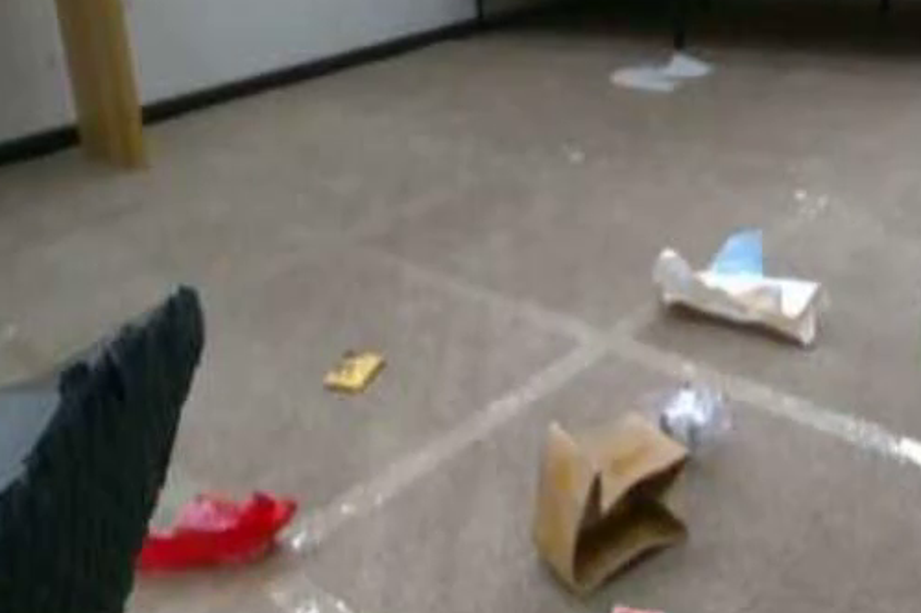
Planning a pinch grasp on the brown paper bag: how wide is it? 5.2 inches
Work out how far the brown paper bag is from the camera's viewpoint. 32.4 inches
